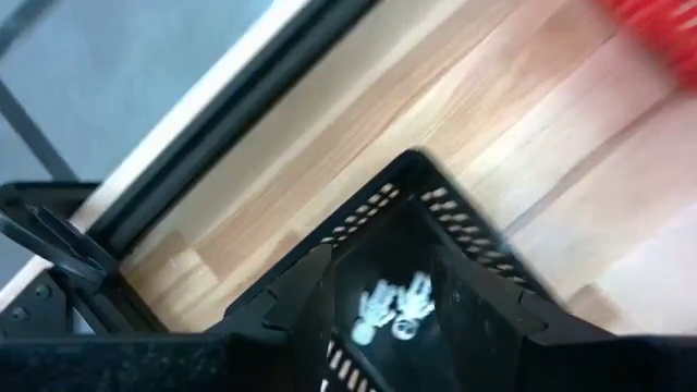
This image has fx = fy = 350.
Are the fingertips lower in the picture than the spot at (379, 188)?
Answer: Yes
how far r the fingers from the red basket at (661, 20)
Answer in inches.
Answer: Approximately 6.7 in
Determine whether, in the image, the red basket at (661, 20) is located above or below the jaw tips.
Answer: Above
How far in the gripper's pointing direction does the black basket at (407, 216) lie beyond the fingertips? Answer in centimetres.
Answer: Approximately 7.9 cm
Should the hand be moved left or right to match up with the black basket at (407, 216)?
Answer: Right
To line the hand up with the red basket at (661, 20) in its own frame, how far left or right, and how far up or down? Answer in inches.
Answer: 5.1 in to the right, 3.1 in up
